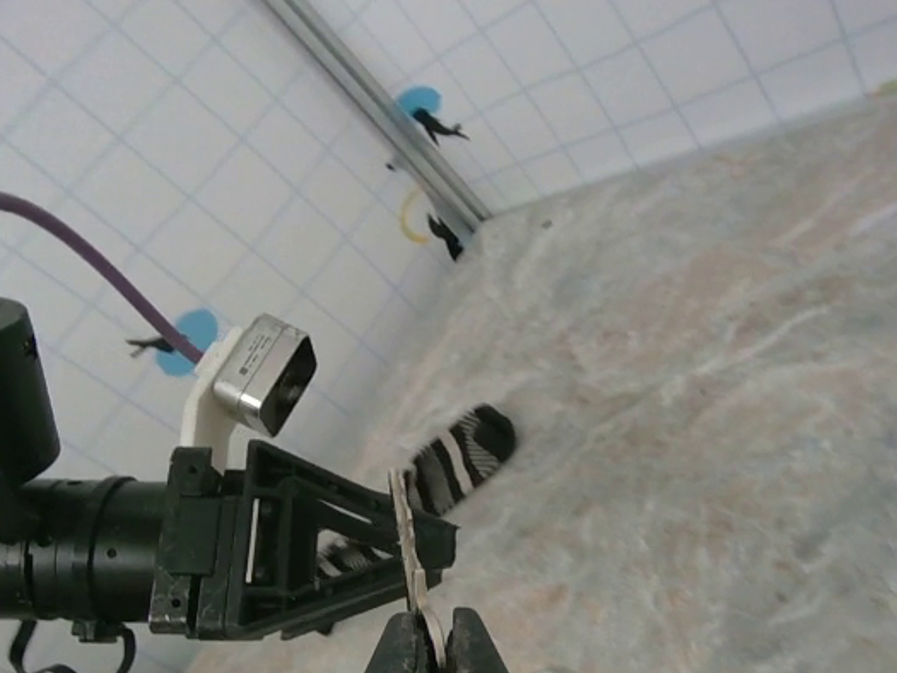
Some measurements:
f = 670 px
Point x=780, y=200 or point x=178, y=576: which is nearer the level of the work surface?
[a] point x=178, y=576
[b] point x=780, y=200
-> b
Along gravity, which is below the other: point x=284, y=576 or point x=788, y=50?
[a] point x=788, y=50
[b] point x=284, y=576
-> a
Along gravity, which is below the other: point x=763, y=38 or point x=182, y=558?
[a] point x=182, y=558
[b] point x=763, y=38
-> b
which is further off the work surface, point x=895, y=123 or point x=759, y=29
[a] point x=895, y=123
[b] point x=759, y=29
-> b
